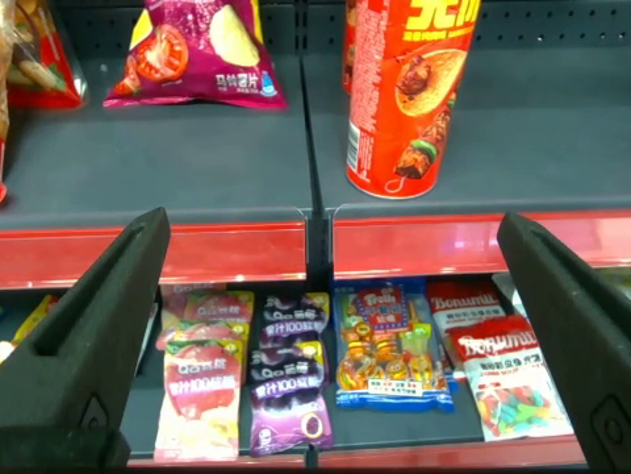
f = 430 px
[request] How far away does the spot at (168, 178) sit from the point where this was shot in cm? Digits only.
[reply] 31.0
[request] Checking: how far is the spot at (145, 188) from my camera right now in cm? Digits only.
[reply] 30.0
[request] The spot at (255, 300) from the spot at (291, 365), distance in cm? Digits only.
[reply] 13.3
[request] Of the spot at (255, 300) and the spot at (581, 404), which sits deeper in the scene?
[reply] spot at (255, 300)
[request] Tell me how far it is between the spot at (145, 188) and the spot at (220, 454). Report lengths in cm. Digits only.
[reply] 40.4
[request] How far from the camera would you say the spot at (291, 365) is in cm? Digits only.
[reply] 62.7
